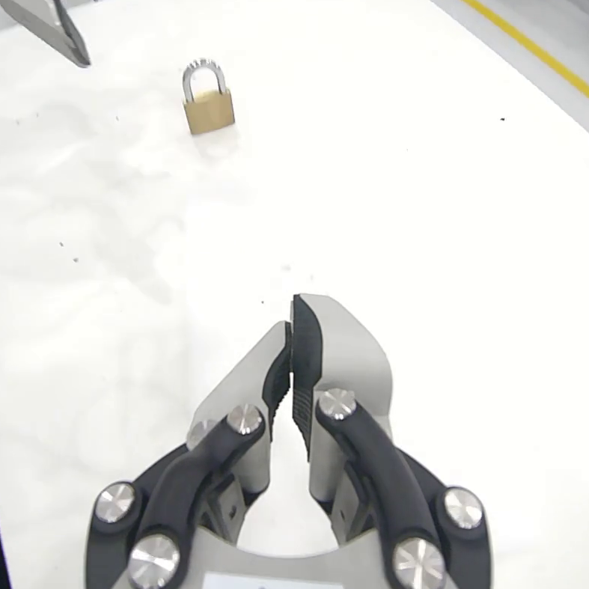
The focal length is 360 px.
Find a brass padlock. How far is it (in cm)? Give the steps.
Pixel: (208, 111)
Edge pixels: (185, 100), (228, 89)
Span in pixels = √((228 − 185)² + (100 − 89)²) = 44 px
True span ≈ 4.2 cm
Depth = focal length × true span ÷ span in pixels = 360 × 4.2 ÷ 44 = 34.4 cm
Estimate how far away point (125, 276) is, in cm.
27.7
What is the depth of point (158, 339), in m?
0.254
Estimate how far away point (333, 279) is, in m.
0.270
